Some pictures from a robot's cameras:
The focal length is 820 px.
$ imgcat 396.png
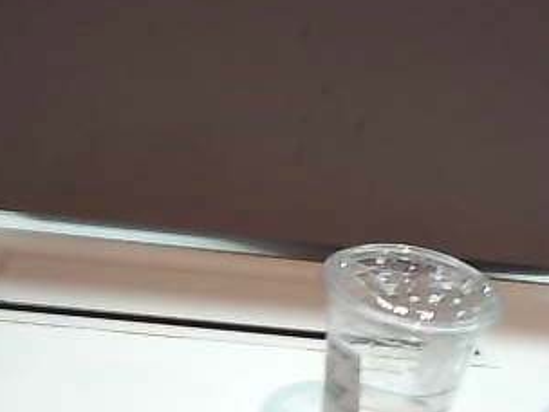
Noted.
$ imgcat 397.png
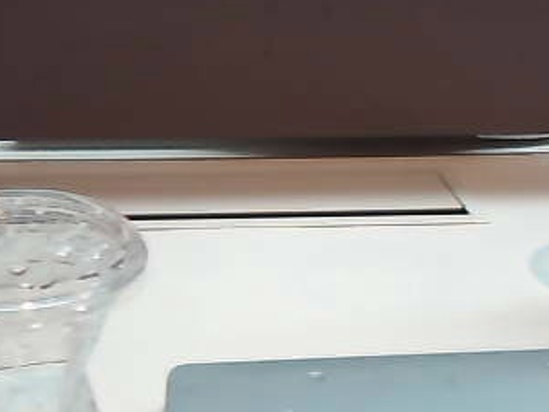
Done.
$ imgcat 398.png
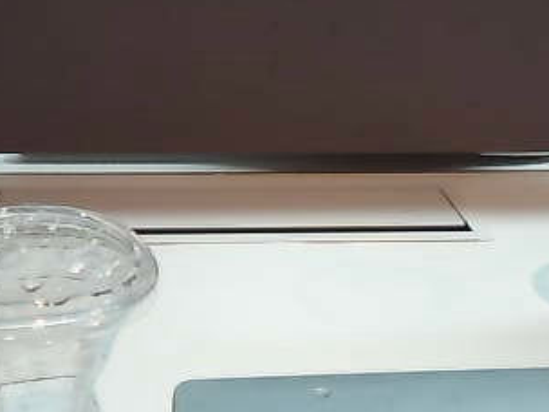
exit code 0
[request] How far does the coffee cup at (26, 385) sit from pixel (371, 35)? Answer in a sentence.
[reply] The coffee cup at (26, 385) lies at a distance from pixel (371, 35) of about 20.6 inches.
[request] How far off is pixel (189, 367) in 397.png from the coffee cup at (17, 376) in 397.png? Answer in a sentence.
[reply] Measured in 3D, the distance from the coffee cup at (17, 376) in 397.png to pixel (189, 367) in 397.png is 6.0 inches.
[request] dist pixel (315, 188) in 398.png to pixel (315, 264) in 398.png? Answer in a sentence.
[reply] The real-world distance between pixel (315, 188) in 398.png and pixel (315, 264) in 398.png is approximately 6.3 inches.
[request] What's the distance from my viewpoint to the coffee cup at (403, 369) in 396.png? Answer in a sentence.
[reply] The depth of the coffee cup at (403, 369) in 396.png is 16.3 inches.
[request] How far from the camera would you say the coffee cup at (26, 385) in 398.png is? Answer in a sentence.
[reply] The coffee cup at (26, 385) in 398.png appears at a camera distance of 10.3 inches.
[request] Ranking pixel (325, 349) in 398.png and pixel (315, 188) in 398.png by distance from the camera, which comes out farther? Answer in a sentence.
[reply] In terms of distance to the camera, between pixel (325, 349) in 398.png and pixel (315, 188) in 398.png the larger belongs to pixel (315, 188) in 398.png.
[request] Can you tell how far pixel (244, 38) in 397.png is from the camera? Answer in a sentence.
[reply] Pixel (244, 38) in 397.png has a depth from the camera of 28.0 inches.
